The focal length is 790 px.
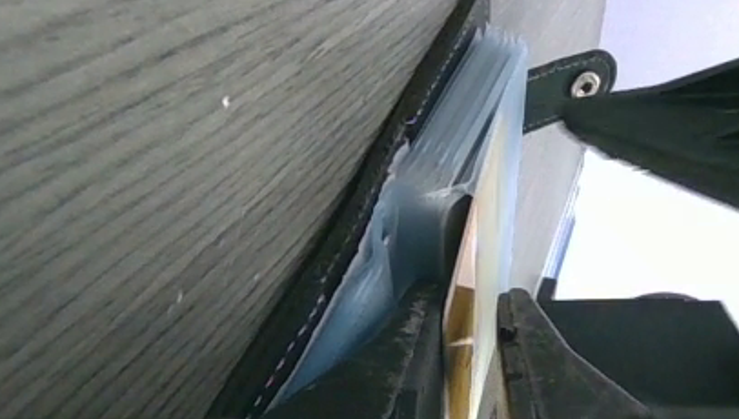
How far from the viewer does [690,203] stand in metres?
0.716

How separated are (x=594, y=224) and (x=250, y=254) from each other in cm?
70.5

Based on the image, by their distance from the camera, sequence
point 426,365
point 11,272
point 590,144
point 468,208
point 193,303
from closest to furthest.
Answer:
point 11,272
point 193,303
point 426,365
point 468,208
point 590,144

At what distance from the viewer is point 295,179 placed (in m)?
0.108

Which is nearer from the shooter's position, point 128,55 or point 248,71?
point 128,55

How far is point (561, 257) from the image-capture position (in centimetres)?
67.0

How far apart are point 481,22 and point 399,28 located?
53 mm

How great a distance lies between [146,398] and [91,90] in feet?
0.110

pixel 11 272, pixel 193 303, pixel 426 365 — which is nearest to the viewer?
pixel 11 272

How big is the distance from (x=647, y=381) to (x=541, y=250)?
0.898ft

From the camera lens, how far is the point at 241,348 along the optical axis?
0.336ft

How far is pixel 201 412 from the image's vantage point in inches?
3.78

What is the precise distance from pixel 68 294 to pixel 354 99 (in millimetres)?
63

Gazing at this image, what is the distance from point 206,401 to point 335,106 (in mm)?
44

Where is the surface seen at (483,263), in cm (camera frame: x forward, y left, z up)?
(16.0, -2.4, -1.1)

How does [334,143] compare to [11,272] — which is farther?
[334,143]

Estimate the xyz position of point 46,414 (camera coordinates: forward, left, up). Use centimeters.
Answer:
(6.9, 2.6, -1.7)

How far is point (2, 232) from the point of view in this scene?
6.1 centimetres

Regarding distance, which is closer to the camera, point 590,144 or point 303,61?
point 303,61

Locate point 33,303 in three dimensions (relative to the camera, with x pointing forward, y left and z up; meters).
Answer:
(0.065, 0.026, -0.007)

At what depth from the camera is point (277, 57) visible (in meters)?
0.095

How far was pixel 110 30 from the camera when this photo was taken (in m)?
0.067

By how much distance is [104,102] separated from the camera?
0.068 m
